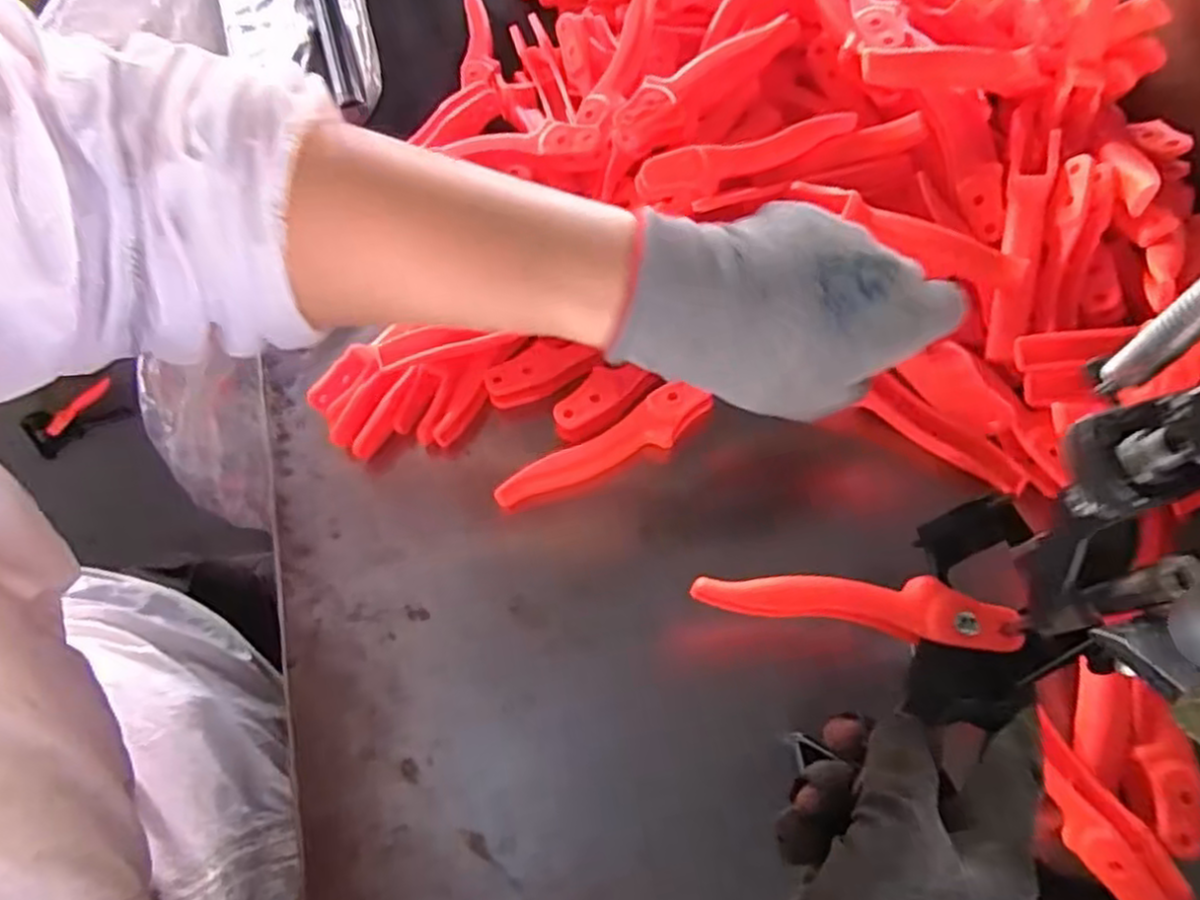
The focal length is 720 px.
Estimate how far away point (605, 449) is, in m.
0.371
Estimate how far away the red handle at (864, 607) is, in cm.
29.5
